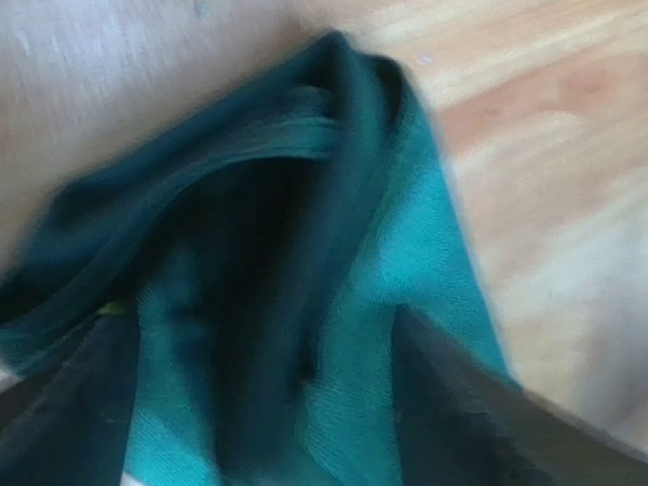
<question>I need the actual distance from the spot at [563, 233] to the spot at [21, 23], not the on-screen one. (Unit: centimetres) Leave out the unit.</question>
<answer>17</answer>
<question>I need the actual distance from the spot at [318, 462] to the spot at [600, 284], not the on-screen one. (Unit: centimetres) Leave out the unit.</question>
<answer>13</answer>
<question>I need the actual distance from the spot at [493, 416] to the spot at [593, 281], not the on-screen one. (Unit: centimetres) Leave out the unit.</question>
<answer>17</answer>
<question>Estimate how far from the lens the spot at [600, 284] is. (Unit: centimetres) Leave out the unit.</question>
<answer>26</answer>
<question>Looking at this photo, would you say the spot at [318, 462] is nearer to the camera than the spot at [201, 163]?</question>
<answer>no</answer>
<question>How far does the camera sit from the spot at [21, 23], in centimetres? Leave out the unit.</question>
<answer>13</answer>
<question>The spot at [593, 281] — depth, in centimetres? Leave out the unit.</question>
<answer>26</answer>
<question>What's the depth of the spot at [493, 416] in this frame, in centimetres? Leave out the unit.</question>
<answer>10</answer>
